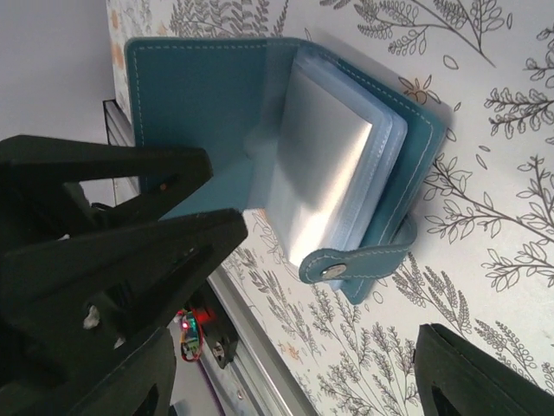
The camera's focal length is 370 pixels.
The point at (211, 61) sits 16cm from the camera.
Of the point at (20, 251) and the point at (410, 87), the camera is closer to the point at (20, 251).
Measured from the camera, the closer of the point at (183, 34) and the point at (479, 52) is the point at (479, 52).
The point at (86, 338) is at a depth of 13cm.
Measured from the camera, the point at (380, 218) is 15cm away.
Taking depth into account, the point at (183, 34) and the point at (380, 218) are 22cm apart.
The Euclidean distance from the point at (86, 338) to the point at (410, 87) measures 14cm.
